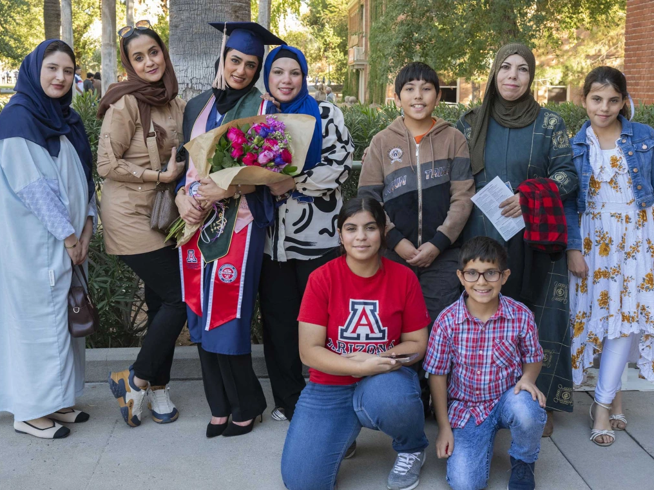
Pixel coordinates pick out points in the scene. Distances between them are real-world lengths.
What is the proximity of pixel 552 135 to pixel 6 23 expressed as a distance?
28660 millimetres

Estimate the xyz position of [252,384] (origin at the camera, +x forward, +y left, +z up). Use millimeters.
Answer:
(3633, 391, -728)

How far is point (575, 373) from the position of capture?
385 centimetres

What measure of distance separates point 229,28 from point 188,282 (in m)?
1.29

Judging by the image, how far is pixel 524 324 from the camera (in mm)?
3182

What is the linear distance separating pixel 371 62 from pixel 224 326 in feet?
71.6

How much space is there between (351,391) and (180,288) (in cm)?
108

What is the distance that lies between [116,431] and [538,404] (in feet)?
7.12

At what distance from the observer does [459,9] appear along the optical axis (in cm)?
1498

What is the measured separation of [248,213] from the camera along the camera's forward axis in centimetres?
345

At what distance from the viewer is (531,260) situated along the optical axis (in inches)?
140

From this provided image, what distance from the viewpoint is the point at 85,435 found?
3.64 metres

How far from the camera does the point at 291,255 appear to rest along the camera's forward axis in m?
3.55

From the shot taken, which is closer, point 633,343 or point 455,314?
point 455,314

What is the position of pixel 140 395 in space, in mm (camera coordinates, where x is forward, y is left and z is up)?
(3723, 1001, -810)

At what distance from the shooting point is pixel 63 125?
354 centimetres

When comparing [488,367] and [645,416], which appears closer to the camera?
[488,367]

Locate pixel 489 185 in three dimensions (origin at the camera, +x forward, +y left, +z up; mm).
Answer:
(3446, -801, 293)

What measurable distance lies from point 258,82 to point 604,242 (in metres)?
2.00

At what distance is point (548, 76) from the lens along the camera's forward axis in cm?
2035
